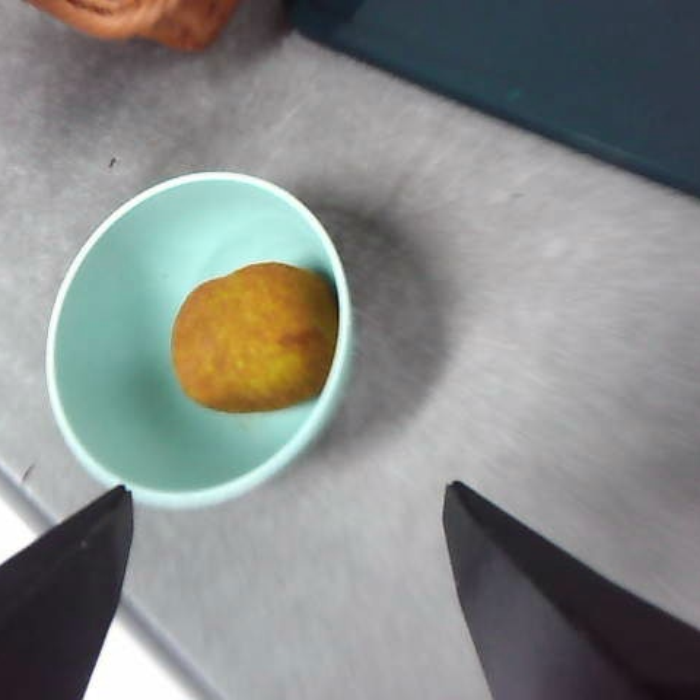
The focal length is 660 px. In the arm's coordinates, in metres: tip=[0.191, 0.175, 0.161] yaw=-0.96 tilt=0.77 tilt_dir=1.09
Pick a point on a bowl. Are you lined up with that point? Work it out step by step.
Bowl: pixel (114, 350)
Spot straight below the gripper: (433, 527)
Gap right in the image ≈ -0.118 m
Gap up in the image ≈ 0.068 m
Image right, in the arm's axes = (cos(yaw), sin(yaw)) = (cos(-0.96), sin(-0.96)) = (0.574, -0.819)
Image up, in the arm's axes = (-sin(yaw), cos(yaw)) = (0.819, 0.574)
Move = gap right × image right + gap up × image up = -0.118 × (0.574, -0.819) + 0.068 × (0.819, 0.574) = (-0.012, 0.136) m
New position = tip + move = (0.191, 0.175) + (-0.012, 0.136) = (0.179, 0.311) m
Length of the move = √((-0.012)² + 0.136²) = 0.137 m
Lined up (within 0.02 m)? 0.137 ≥ 0.02, so no
